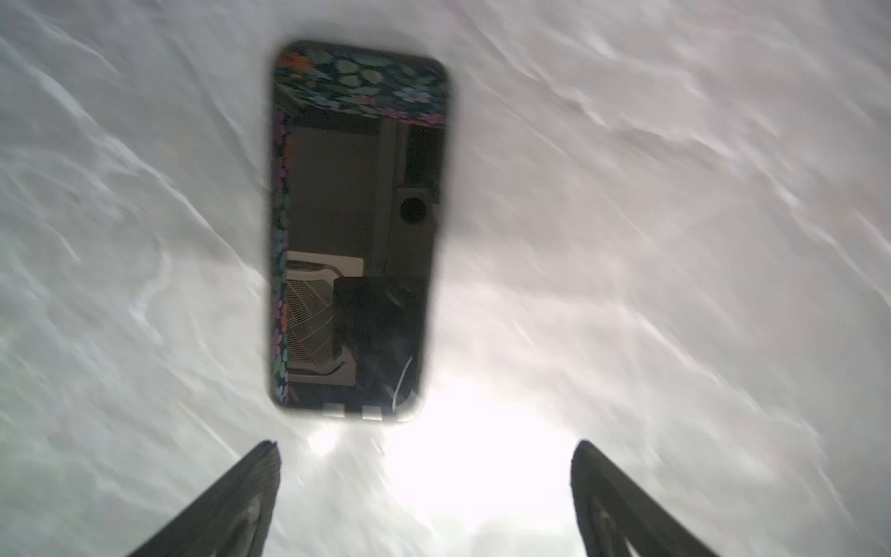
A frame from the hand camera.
will need to grip the phone at pixel column 356, row 216, how wide is it
(in cm)
Answer:
7.8 centimetres
What distance is the phone at pixel column 356, row 216 from the camera at? (in cm)
Answer:
14.3 centimetres
